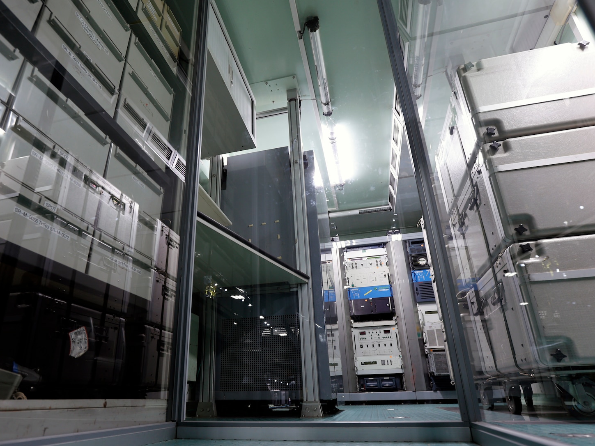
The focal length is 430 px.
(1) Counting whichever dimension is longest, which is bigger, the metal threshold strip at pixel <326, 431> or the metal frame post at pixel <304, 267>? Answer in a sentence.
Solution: The metal frame post is bigger in reality.
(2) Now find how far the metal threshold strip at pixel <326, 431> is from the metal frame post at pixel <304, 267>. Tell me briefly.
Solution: Approximately 1.34 metres.
